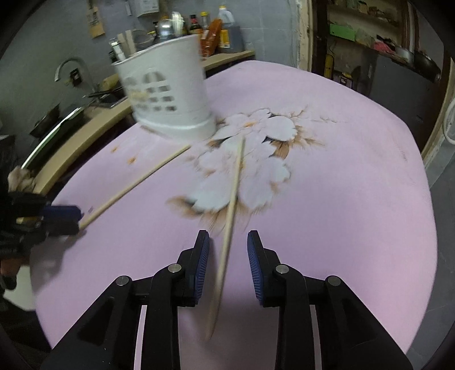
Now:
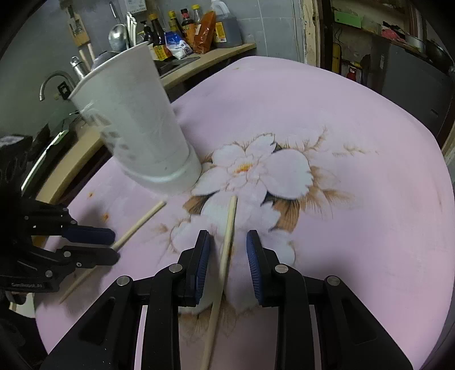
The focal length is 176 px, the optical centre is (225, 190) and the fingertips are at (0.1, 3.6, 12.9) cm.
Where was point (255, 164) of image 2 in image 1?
[257, 123]
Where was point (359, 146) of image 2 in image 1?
[332, 118]
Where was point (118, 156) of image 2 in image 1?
[154, 111]
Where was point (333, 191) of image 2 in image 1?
[312, 139]
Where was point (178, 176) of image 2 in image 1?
[202, 125]
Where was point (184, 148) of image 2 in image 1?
[208, 107]
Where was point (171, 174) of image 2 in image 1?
[197, 124]
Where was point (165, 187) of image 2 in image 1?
[190, 136]
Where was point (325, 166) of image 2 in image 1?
[306, 126]
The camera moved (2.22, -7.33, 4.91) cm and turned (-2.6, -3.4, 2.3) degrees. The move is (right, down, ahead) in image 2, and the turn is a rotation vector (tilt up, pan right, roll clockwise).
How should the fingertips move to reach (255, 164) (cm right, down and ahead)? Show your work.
Same point in image 1: (257, 123)
Lens distortion: too large to triangulate
Depth by eye ≈ 15.4 cm
Right of the camera = (x - centre x) · depth / focal length = (255 - 225) · 15.4 / 176 = 2.6 cm
Down from the camera = (y - centre y) · depth / focal length = (164 - 190) · 15.4 / 176 = -2.3 cm
From the fingertips = (right, down, depth) - fingertips = (2.6, -2.3, 15.4) - (0.1, 3.6, 12.9) = (2.5, -5.9, 2.5) cm
Would closing now pinch that exact spot? no
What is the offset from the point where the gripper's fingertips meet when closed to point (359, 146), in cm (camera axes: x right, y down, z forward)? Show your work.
Same point in image 1: (332, 118)
Lens distortion: too large to triangulate
Depth by eye ≈ 14.1 cm
Right of the camera ≈ 14.2 cm
Down from the camera ≈ -4.6 cm
From the fingertips = (right, down, depth) - fingertips = (14.2, -4.6, 14.1) - (0.1, 3.6, 12.9) = (14.1, -8.2, 1.2) cm
Would closing now pinch that exact spot? no
